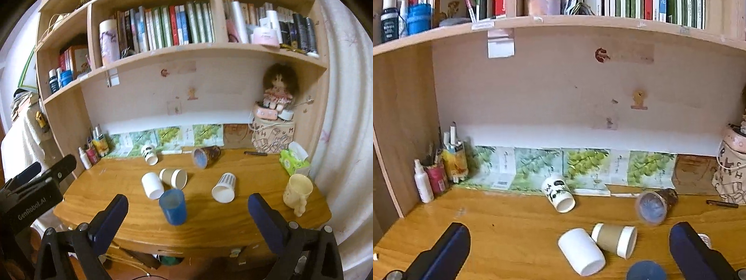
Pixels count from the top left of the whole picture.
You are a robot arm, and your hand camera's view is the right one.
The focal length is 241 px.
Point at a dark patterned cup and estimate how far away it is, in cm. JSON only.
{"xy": [655, 204], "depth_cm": 56.0}
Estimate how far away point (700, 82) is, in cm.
60.4
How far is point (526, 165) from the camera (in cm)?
76.9
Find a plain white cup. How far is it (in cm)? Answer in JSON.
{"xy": [581, 252], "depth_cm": 42.7}
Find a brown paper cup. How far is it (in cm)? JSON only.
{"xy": [614, 239], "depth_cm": 45.2}
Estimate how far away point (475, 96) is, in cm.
68.7
